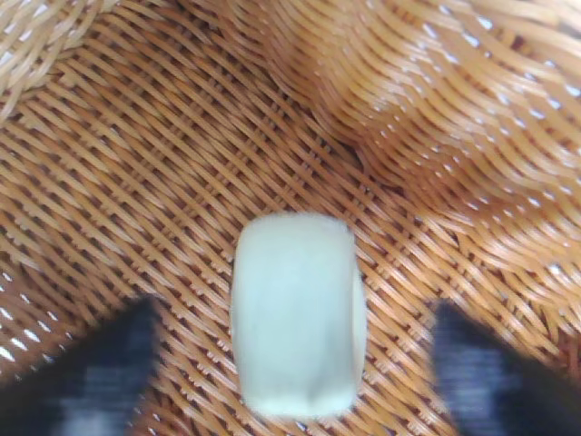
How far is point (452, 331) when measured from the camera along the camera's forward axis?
0.100 m

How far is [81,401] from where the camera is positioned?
0.072 metres

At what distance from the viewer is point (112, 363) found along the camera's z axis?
84 mm

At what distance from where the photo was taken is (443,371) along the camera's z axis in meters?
0.102

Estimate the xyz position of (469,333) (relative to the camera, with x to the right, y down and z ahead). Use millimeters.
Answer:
(37, 26, 98)

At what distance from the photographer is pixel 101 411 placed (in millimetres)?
78

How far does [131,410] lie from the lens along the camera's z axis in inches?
3.70

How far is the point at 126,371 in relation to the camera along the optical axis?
9.0 cm

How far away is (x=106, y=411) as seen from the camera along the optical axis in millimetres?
81

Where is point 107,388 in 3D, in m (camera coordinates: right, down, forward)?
(-0.032, 0.031, 0.081)

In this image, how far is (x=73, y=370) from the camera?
81 mm
